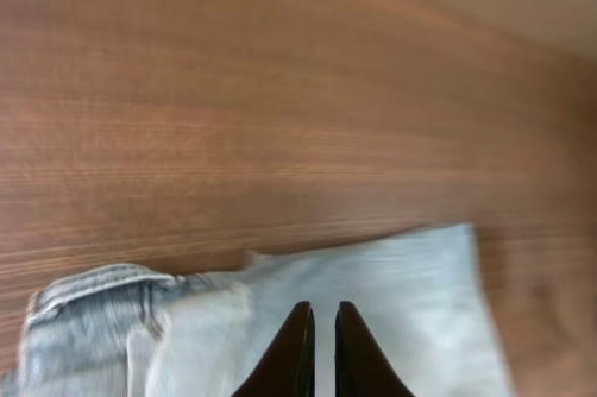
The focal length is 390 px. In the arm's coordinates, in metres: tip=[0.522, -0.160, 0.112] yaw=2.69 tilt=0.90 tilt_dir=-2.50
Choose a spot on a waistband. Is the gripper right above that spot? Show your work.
Waistband: at (100, 281)
Spot straight below the gripper: (204, 312)
Error right in the picture ≈ -0.049 m
Error up in the picture ≈ 0.014 m
Picture right, in the arm's axes = (cos(yaw), sin(yaw)) = (cos(2.69), sin(2.69)) = (-0.900, 0.436)
Picture up, in the arm's axes = (-sin(yaw), cos(yaw)) = (-0.436, -0.900)
Move = error right · picture right + error up · picture up = -0.049 · (-0.900, 0.436) + 0.014 · (-0.436, -0.900) = (0.038, -0.034) m
Goal = tip + move = (0.522, -0.160) + (0.038, -0.034) = (0.560, -0.194) m
Length of the move = √(0.038² + (-0.034)²) = 0.051 m
Lined up (within 0.02 m)? 0.051 ≥ 0.02, so no
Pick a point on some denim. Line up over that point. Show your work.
Denim: at (410, 296)
Spot straight below the gripper: (204, 312)
Error right in the picture ≈ 0.143 m
Error up in the picture ≈ 0.012 m
Picture right, in the arm's axes = (cos(yaw), sin(yaw)) = (cos(2.69), sin(2.69)) = (-0.900, 0.436)
Picture up, in the arm's axes = (-sin(yaw), cos(yaw)) = (-0.436, -0.900)
Move = error right · picture right + error up · picture up = 0.143 · (-0.900, 0.436) + 0.012 · (-0.436, -0.900) = (-0.134, 0.052) m
Goal = tip + move = (0.522, -0.160) + (-0.134, 0.052) = (0.388, -0.108) m
Length of the move = √((-0.134)² + 0.052²) = 0.144 m
Lined up to begin with (within 0.02 m)? 0.144 ≥ 0.02, so no
